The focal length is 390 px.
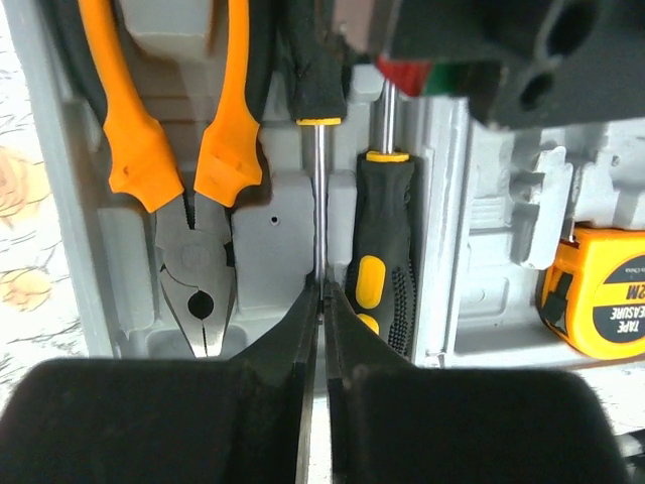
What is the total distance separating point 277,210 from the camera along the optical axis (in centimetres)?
12.3

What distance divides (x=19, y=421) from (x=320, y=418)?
141 mm

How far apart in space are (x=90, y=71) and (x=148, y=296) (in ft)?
0.221

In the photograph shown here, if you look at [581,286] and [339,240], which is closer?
[339,240]

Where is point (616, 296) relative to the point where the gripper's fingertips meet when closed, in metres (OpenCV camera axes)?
(0.121, 0.001, 0.006)

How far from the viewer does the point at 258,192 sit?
12.3 cm

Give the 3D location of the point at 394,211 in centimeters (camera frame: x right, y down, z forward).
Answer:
(2.3, -1.2, 12.6)

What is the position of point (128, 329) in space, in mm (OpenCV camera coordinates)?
(-65, 27, 130)

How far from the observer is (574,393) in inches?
1.31

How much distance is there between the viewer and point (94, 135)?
11.0 cm

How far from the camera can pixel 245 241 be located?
0.124 meters

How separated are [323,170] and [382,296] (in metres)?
0.047

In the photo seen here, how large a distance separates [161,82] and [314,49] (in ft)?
0.147

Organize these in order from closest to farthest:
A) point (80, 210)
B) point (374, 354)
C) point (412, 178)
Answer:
point (374, 354) < point (80, 210) < point (412, 178)

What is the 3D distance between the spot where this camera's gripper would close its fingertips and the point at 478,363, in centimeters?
7.3

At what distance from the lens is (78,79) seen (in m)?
0.097

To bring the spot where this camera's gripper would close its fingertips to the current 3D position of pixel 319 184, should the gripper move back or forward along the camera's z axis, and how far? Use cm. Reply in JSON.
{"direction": "back", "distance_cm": 2.4}

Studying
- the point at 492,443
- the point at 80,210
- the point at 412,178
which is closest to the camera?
the point at 492,443

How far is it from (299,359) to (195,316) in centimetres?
5.6

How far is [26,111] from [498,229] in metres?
0.162

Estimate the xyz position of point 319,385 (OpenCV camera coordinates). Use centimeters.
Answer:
(-0.2, 4.9, 13.9)

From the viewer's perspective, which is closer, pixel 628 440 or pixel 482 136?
pixel 482 136

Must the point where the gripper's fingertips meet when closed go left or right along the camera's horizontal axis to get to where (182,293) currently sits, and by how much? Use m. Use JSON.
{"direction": "left", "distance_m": 0.040}

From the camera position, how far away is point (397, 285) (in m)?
0.133

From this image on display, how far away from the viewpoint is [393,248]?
12.9 centimetres

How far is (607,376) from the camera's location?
18.6cm

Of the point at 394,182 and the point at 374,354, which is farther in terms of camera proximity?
the point at 394,182
